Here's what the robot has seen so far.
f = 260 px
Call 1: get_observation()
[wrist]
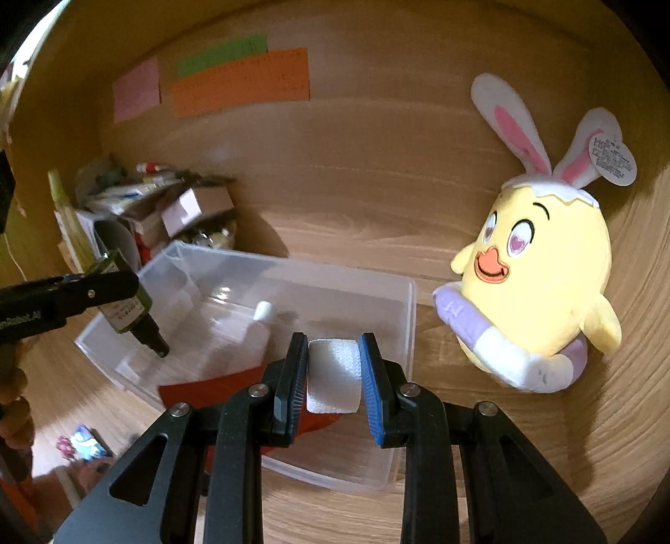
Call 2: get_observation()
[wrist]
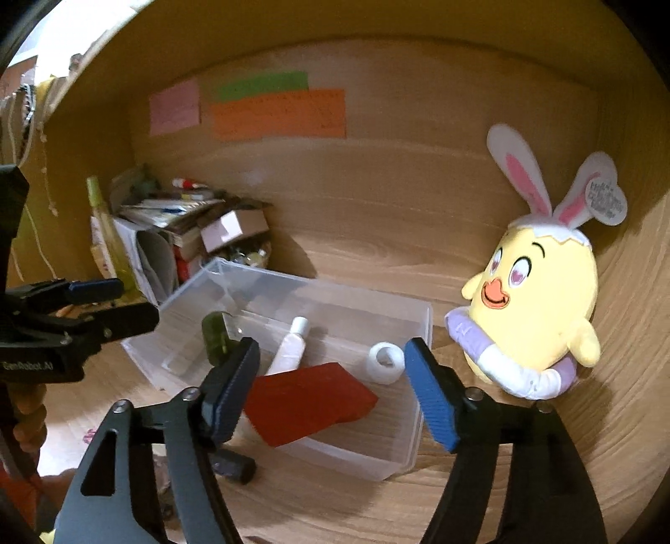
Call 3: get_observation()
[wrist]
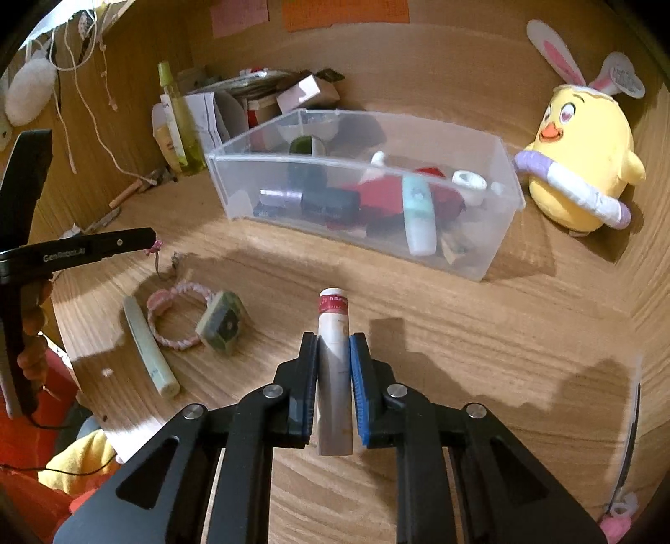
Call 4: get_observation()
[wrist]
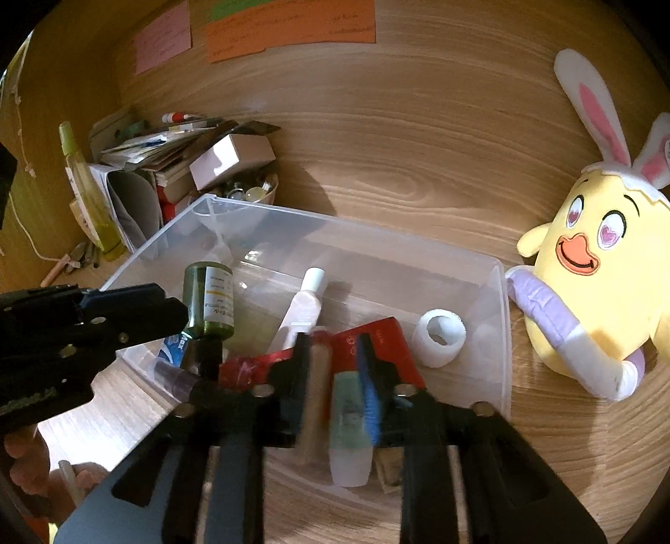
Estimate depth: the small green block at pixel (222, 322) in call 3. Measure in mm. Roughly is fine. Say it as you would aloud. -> one hundred forty-six millimetres
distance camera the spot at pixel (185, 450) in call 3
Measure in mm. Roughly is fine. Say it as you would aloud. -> forty-nine millimetres
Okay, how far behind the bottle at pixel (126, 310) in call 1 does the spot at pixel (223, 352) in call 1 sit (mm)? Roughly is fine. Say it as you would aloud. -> ninety-nine millimetres
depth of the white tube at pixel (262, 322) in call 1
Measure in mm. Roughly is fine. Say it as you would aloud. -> two hundred thirty-nine millimetres
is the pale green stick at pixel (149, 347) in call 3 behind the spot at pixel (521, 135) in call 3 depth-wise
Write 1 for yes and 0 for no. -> 0
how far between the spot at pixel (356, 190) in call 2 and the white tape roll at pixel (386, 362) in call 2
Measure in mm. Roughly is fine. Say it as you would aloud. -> two hundred eight millimetres
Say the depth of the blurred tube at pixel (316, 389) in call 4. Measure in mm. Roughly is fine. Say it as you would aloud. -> one hundred thirty-five millimetres
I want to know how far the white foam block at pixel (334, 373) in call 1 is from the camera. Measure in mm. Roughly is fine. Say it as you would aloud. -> one hundred ten millimetres
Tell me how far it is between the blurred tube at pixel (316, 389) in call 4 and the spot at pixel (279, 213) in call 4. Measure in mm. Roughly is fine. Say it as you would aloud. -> one hundred thirty-one millimetres
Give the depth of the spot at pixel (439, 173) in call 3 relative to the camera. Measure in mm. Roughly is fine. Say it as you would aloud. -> two hundred twenty-eight millimetres
